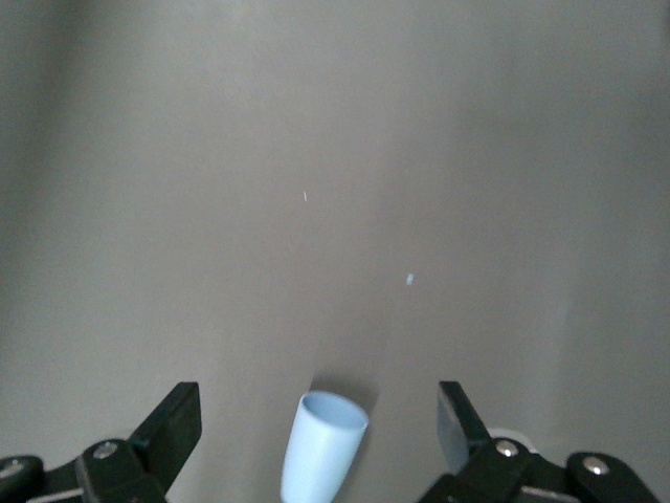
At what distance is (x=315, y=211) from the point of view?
0.488 metres

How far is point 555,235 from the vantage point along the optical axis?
50.6cm

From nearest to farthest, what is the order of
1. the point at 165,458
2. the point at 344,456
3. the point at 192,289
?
the point at 165,458, the point at 344,456, the point at 192,289

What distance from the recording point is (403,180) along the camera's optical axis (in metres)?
0.497

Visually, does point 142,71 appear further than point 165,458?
Yes

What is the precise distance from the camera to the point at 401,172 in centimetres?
49.8

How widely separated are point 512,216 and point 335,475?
0.364 metres

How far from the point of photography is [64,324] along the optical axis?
45.9 centimetres

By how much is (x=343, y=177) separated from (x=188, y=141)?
190 millimetres

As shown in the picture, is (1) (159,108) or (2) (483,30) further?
(2) (483,30)

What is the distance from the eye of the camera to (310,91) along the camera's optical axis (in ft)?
1.624

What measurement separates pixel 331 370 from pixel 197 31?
0.439m

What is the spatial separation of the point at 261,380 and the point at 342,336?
108 millimetres

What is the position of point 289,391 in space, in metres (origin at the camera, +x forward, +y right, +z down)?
(0.474, -0.057, 0.162)

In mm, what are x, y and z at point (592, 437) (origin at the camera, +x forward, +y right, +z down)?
(495, 313, 227)

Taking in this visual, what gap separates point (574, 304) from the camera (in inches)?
19.80

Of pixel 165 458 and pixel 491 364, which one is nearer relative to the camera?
pixel 165 458

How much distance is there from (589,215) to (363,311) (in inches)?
12.36

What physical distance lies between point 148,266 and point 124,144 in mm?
148

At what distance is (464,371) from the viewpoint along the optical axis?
0.490 meters

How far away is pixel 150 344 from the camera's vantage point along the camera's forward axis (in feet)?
1.526

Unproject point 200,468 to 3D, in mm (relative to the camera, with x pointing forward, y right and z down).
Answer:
(462, -158, 248)

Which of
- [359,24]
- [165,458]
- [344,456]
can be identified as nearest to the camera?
[165,458]
